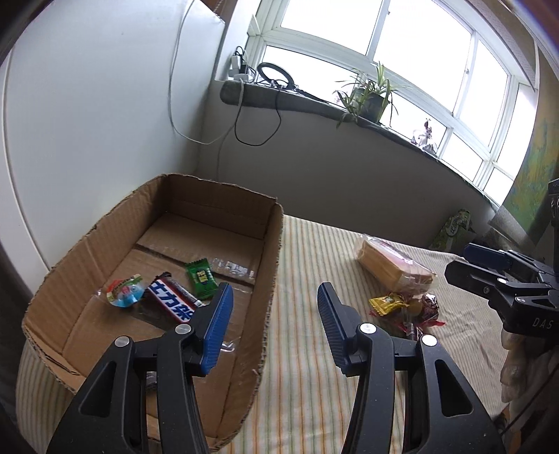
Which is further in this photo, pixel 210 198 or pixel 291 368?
pixel 210 198

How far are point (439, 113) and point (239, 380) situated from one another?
1932 mm

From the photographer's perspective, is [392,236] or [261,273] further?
[392,236]

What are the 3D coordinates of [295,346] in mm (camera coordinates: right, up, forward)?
(19, -110, 185)

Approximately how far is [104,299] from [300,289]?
21.6 cm

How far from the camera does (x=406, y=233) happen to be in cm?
84.8

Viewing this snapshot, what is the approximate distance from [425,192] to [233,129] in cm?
78.3

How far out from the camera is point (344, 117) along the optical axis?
0.584 metres

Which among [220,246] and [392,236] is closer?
[220,246]

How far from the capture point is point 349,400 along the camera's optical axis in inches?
5.67

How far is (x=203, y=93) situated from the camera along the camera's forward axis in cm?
51.0

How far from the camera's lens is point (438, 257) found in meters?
0.400

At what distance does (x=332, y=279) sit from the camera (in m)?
0.271

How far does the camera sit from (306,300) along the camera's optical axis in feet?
0.769

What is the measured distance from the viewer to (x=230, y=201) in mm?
270

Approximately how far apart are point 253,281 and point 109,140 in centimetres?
27.7

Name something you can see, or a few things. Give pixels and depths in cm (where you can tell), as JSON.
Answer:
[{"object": "windowsill", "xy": [313, 104], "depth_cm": 57.3}, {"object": "colourful candy", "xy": [124, 293], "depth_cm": 15.0}, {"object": "cardboard box", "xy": [269, 265]}, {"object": "green candy", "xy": [199, 279], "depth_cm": 20.7}, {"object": "striped cloth", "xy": [314, 384], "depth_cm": 15.5}, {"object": "chocolate bar", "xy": [171, 301], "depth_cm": 16.3}]

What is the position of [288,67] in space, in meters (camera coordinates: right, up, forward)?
(0.080, 1.048, 1.072)
